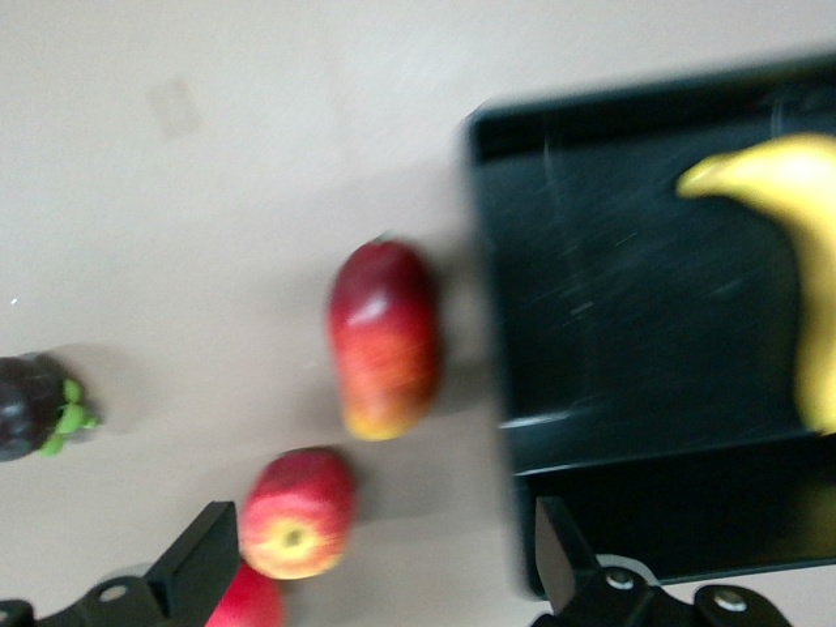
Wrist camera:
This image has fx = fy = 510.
- range to the banana from gripper tips (cm): 30.3
- the tray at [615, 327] horizontal side vs hand: right
- wrist cam up-down from the tool axis to the tray (cm; count down as positive): -4.3
- the small red-yellow apple from gripper fingertips (cm): 15.0
